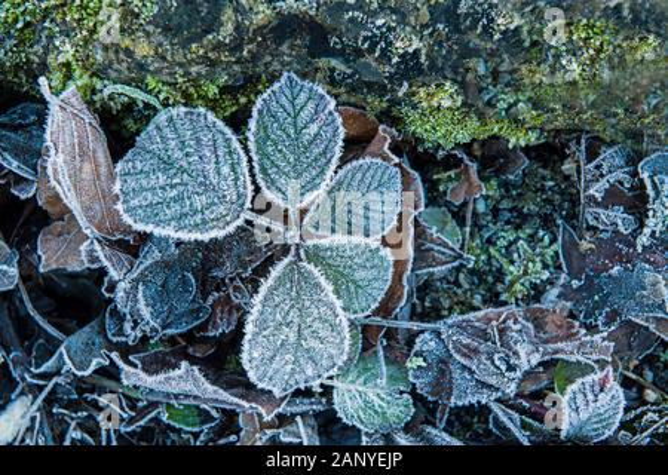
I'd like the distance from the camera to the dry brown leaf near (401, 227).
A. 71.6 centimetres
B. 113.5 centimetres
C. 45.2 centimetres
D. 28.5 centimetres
C

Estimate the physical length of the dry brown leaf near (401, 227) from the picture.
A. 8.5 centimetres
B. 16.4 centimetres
A

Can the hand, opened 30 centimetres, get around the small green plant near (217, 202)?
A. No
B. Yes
B

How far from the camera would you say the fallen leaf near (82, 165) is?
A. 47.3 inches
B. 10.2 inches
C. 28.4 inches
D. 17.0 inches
D

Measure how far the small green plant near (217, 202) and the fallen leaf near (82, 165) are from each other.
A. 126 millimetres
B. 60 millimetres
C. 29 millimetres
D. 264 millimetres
B

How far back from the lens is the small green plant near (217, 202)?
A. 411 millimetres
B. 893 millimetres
A

